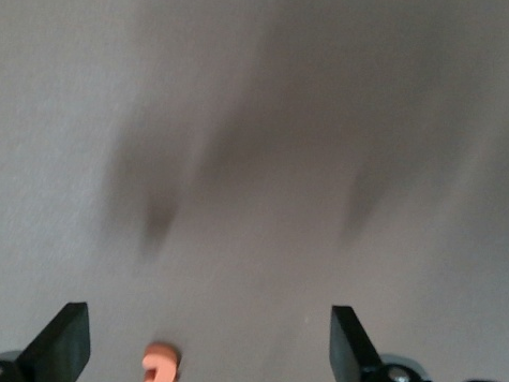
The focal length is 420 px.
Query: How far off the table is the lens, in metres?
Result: 0.185m.
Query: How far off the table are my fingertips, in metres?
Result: 0.039m.
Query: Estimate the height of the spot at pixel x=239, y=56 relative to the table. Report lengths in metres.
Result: 0.000m.
